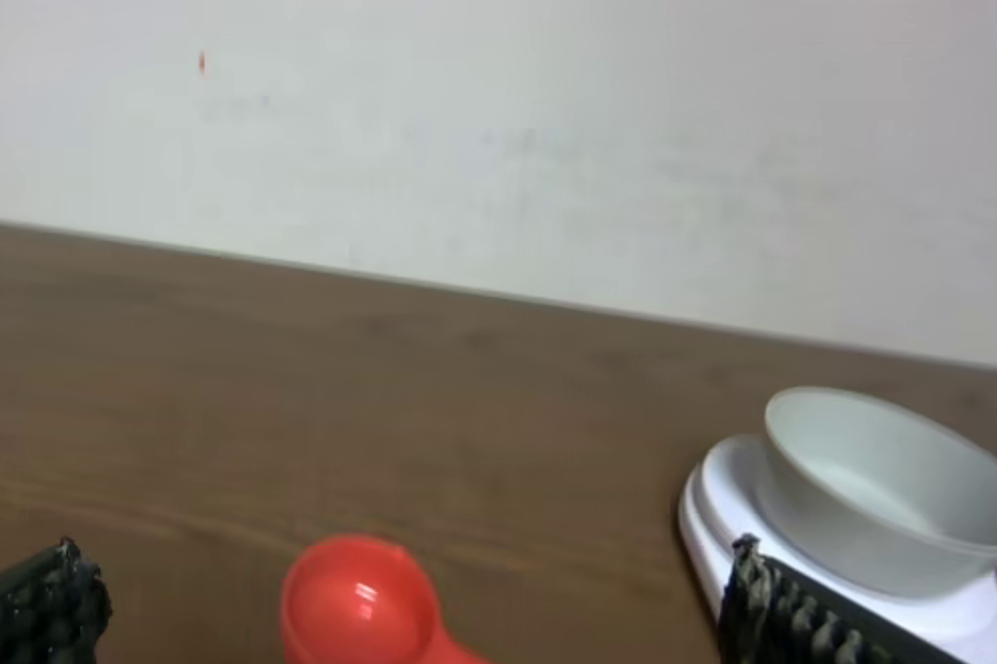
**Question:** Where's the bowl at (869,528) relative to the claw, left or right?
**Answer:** Right

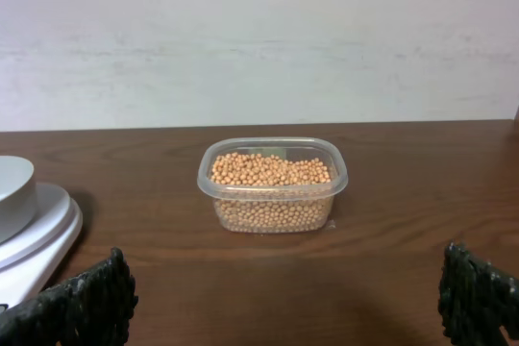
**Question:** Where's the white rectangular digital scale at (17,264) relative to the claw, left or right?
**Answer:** Left

